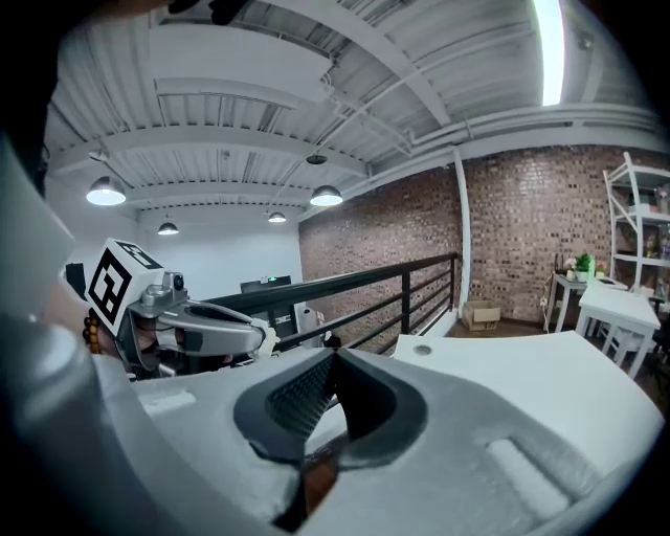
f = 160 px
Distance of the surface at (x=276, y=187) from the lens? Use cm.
365.3 centimetres.
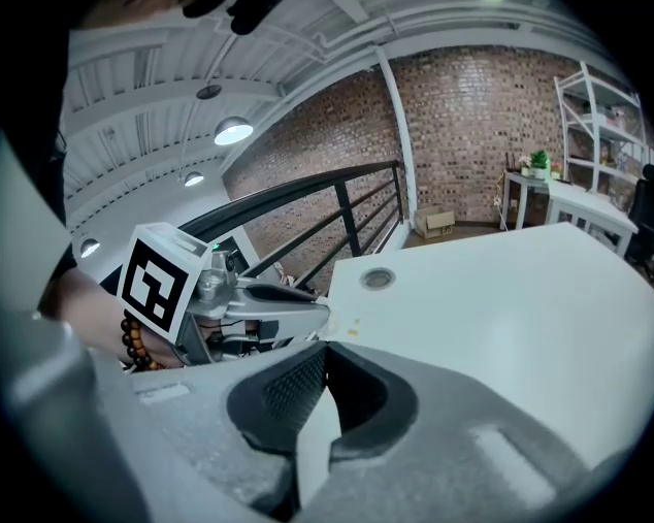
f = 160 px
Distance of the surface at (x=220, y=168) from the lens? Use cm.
384.8 centimetres.
